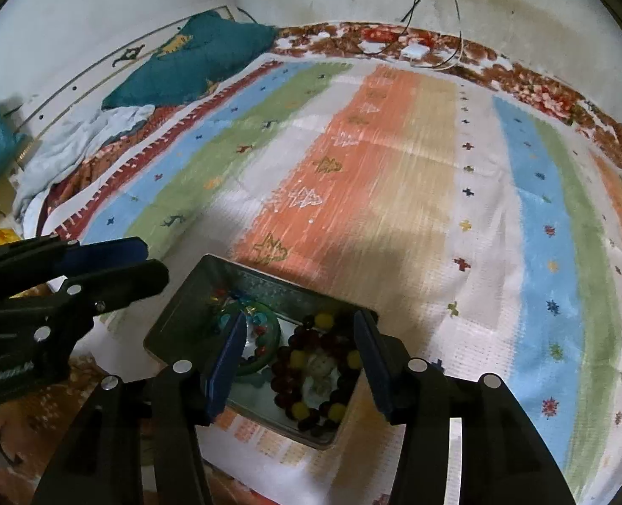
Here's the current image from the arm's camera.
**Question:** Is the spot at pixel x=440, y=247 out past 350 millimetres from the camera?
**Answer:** No

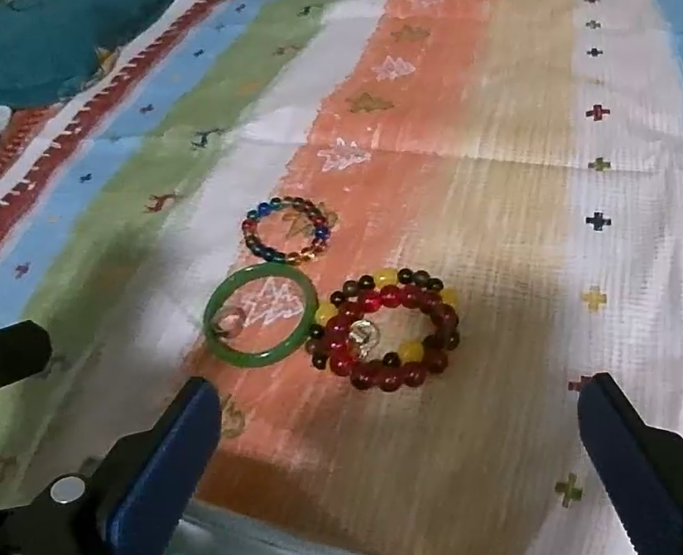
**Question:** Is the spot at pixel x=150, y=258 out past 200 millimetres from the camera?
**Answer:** Yes

